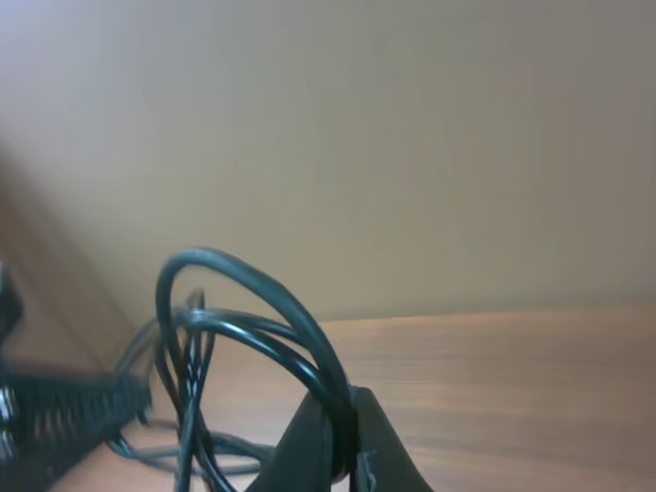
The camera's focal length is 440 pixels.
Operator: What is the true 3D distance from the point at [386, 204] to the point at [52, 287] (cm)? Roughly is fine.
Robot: I get 77 cm.
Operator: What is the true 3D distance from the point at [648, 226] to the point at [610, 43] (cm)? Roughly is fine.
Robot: I get 23 cm.
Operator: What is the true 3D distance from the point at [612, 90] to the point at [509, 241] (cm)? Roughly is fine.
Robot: I get 22 cm.
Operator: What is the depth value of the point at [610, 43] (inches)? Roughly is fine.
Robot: About 17 in from the camera.
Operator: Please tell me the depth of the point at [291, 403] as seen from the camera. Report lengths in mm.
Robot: About 675 mm from the camera.
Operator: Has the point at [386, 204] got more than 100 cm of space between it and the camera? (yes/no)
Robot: No.
